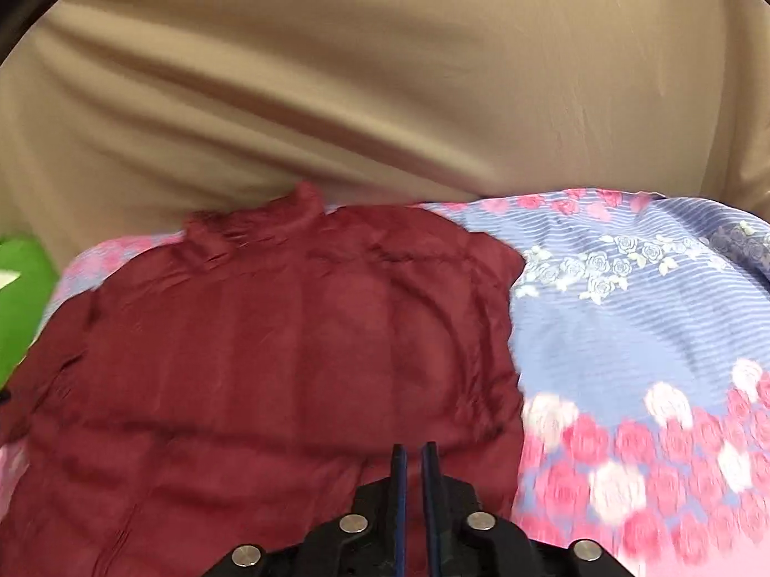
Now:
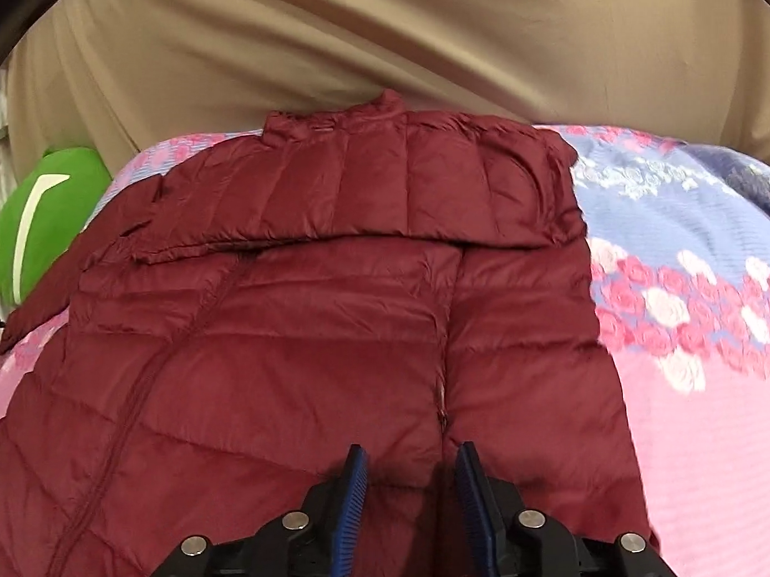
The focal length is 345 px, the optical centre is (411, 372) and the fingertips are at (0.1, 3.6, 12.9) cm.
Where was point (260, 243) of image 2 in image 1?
[168, 428]
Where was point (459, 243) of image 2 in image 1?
[357, 455]
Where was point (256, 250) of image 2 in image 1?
[166, 433]
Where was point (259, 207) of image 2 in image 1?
[161, 382]
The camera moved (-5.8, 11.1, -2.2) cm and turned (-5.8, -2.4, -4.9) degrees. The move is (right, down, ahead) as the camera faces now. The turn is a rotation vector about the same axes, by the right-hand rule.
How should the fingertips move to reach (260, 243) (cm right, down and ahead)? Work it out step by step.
Match in image 1: (168, 428)
Lens distortion: too large to triangulate
Depth ≈ 24.5 cm
Right of the camera ≈ -12.3 cm
Down from the camera ≈ -10.4 cm
From the fingertips = (right, down, depth) − fingertips = (-12.3, -10.4, 24.5) − (0.1, 3.6, 12.9) = (-12.4, -14.0, 11.6) cm
If I closed now, would that point be between the fingertips? no
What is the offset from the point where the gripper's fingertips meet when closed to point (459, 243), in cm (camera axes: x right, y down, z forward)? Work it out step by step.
Match in image 1: (357, 455)
Lens distortion: small
Corrected for the turn = (357, 455) rotated by (5.8, 2.4, 4.9) degrees = (367, 414)
Disparity in y = 414 − 243 = 171 px
Pixels from centre = 414 − 372 = 42 px
Depth = (focal length × move down − pixels from centre × move ahead) / disparity = (345 × 11.1 − 42 × (-2.2)) / 171 = (3829.5 − (-92.4)) / 171 = 3921.9 / 171 = 22.9 cm
Right of the camera ≈ 3.4 cm
Down from the camera ≈ -9.2 cm
From the fingertips = (right, down, depth) − fingertips = (3.4, -9.2, 22.9) − (0.1, 3.6, 12.9) = (3.3, -12.8, 10.0) cm
If I closed now, would that point be between the fingertips? no
